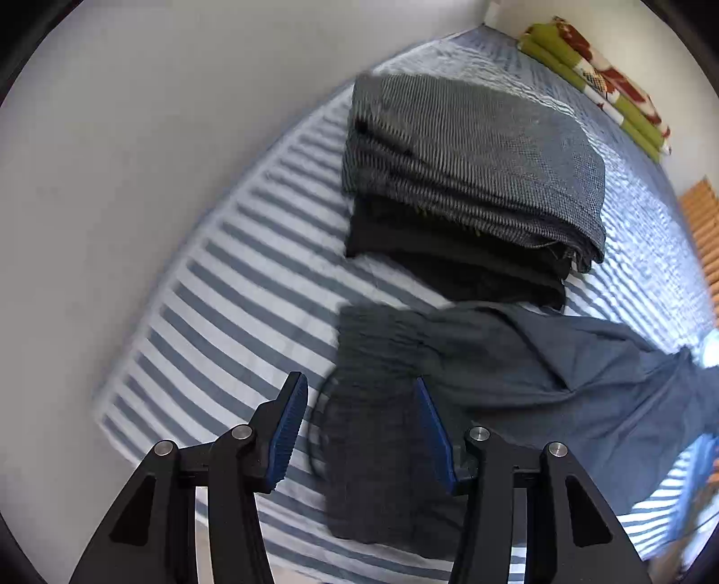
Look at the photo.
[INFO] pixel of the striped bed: (216, 288)
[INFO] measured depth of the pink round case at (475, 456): Can't see any pink round case.
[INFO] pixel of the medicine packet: No medicine packet in view.
